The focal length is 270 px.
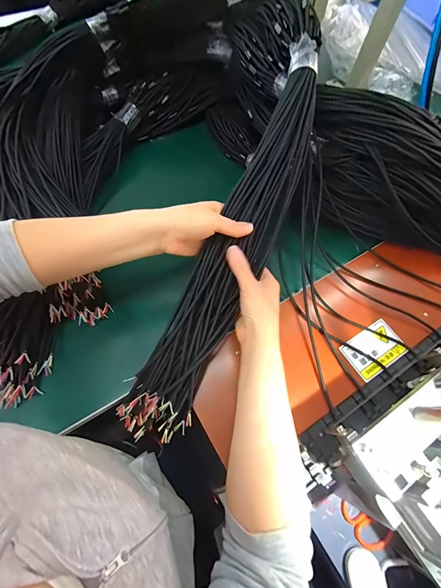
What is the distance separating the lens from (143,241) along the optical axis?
0.978 feet

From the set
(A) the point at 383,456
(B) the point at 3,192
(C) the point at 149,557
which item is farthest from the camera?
(B) the point at 3,192

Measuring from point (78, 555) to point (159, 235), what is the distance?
270 mm

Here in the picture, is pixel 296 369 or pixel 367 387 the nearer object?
pixel 367 387

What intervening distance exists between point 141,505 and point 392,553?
41.5cm

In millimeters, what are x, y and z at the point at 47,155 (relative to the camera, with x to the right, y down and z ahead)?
(-284, -226, 450)

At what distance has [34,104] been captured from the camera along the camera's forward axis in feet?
1.528

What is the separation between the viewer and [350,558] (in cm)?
38.3

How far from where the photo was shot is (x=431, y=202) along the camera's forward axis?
0.405 meters

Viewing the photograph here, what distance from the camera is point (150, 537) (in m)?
0.218

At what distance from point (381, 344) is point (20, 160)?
23.49 inches

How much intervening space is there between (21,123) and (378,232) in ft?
2.022

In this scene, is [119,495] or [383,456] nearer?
[119,495]

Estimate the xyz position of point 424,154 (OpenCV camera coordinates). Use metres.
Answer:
(0.270, -0.185, 0.364)

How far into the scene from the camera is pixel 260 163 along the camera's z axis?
334 mm

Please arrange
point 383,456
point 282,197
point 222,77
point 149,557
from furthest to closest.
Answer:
point 222,77, point 282,197, point 383,456, point 149,557

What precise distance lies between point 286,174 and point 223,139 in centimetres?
27.1

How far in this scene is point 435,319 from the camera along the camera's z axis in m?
0.409

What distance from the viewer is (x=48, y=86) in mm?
472

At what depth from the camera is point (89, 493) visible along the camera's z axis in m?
0.221

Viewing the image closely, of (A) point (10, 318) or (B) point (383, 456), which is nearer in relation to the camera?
(B) point (383, 456)

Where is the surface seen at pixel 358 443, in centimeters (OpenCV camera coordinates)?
(13.3, 14.4, 26.4)

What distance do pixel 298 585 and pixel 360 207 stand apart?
45.0cm
